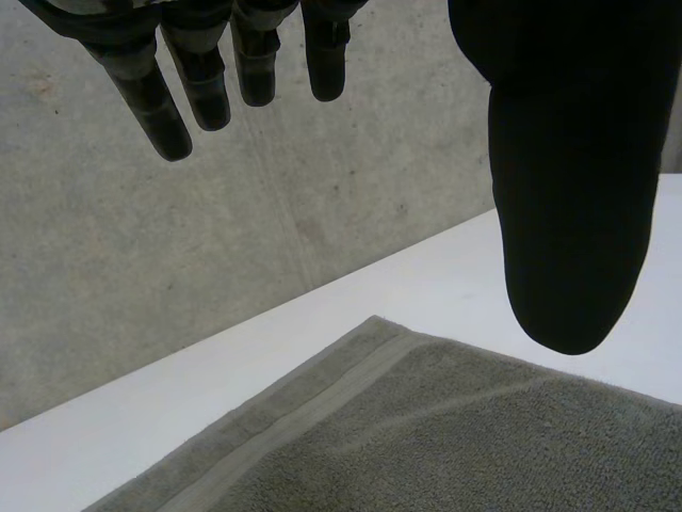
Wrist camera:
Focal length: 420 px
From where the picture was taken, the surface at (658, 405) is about 29.4 centimetres away.
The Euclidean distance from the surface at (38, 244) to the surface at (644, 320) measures 71.6 centimetres.
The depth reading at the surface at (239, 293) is 68.2 centimetres.
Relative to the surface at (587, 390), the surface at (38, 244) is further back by 23.8 centimetres.
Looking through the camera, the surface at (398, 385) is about 39.7 centimetres away.
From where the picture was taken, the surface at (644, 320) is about 38.5 centimetres away.
